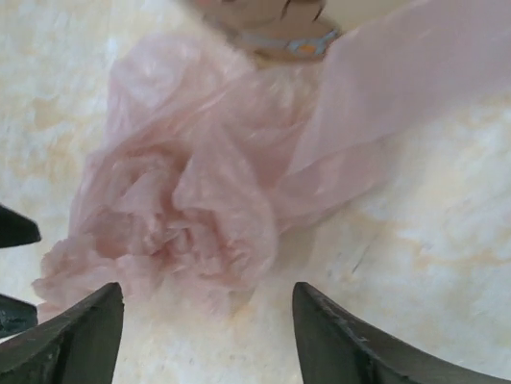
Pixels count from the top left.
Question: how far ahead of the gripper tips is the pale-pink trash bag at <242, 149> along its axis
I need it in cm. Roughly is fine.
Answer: 9

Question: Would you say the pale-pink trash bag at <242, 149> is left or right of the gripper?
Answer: right

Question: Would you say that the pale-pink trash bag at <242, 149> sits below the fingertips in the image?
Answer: no

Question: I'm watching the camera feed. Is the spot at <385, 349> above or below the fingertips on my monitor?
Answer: below

